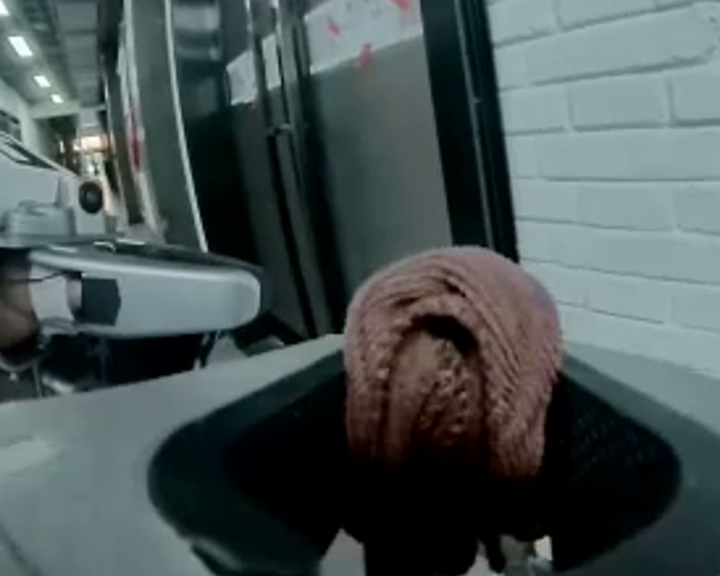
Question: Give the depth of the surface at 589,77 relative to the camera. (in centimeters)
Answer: 37.0 centimeters

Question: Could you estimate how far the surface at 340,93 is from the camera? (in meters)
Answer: 1.112 meters

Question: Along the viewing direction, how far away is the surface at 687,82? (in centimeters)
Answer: 28.5 centimeters

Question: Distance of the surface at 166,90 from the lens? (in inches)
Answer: 79.2 inches

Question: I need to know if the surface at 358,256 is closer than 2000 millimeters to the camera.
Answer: Yes

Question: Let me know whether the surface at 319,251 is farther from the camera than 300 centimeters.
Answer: No

